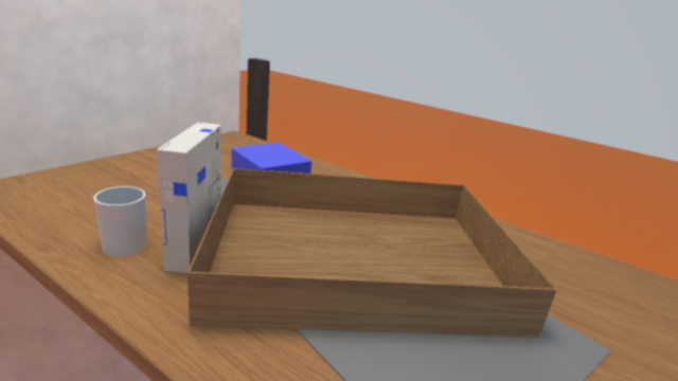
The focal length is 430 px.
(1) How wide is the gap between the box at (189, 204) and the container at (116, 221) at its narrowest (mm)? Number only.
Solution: 44
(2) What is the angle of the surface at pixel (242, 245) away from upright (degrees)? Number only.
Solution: 90
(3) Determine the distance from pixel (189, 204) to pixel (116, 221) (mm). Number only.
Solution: 108
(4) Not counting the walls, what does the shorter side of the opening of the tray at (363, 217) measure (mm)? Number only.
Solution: 289
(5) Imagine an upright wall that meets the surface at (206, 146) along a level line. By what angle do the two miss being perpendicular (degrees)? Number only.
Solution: 90
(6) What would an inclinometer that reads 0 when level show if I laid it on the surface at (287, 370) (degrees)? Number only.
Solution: 0
